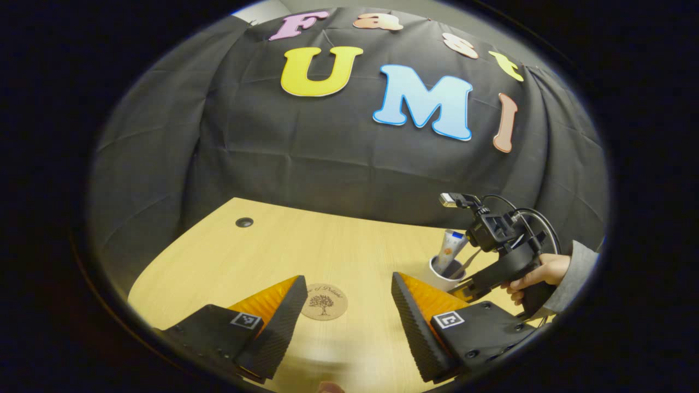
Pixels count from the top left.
> So how far is the cup seen at (439, 279) from the coaster seen at (324, 301)? In inches, please. Just the number.
9.2
> how much deeper in the frame is point (230, 244) than the coaster seen at (324, 301)
In inches, please. Just the number.
3.4
> How much distance separates the camera from the cup seen at (439, 279)? In inches, please. Just the number.
10.5
> Tell me how far into the scene point (248, 147) sits, measured from the camera. In inches, please. Just the number.
27.1
> How distant is point (248, 147) from point (302, 196)? In inches, please. Just the number.
15.1
> How far off is point (214, 184) from whoever took this picture? In inches, please. Just the number.
30.1
